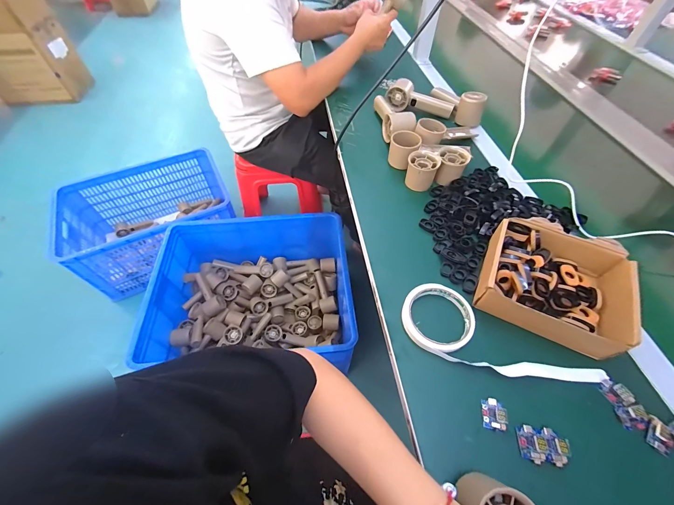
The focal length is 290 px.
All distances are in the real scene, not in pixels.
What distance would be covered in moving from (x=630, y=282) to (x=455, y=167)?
29.6 cm

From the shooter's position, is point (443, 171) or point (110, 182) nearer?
point (443, 171)

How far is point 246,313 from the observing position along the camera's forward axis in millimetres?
1033

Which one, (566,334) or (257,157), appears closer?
(566,334)

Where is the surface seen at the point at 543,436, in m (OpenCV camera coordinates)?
(0.223, 0.199, 0.312)

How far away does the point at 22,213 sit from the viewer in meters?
1.31

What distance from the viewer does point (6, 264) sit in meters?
1.27

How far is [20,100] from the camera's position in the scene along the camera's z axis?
5.654ft

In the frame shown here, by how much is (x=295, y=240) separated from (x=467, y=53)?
2063mm

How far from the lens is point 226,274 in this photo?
3.557 ft

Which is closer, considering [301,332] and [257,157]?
[257,157]

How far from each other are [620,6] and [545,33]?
0.996 feet

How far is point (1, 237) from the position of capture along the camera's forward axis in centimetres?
124.3

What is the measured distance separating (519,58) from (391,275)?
0.93 metres

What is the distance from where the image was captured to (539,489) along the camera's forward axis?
11.42 inches

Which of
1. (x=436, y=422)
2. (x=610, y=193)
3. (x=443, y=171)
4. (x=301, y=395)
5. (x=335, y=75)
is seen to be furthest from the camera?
(x=610, y=193)

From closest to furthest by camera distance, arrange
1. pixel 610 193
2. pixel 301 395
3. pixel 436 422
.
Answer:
pixel 301 395, pixel 436 422, pixel 610 193

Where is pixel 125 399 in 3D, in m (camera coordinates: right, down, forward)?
(-0.095, 0.066, 0.130)

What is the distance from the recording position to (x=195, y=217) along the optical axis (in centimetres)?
103.8

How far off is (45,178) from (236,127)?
1307 millimetres

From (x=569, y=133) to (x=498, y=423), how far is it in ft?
4.29

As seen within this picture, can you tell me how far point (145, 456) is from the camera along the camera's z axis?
0.13 m

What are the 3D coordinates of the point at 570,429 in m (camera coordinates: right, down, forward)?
(0.254, 0.193, 0.315)
